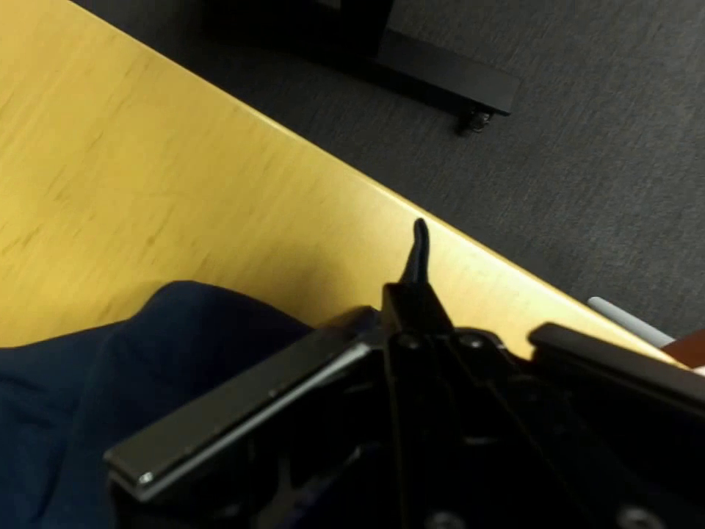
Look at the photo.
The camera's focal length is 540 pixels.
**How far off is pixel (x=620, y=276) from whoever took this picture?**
107.4 cm

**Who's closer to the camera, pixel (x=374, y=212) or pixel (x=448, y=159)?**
pixel (x=374, y=212)

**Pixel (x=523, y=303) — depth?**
31.1 cm

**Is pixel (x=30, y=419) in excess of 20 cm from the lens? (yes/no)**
yes

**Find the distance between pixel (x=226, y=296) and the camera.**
27.7 cm

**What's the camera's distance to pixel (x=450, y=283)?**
30.9 cm

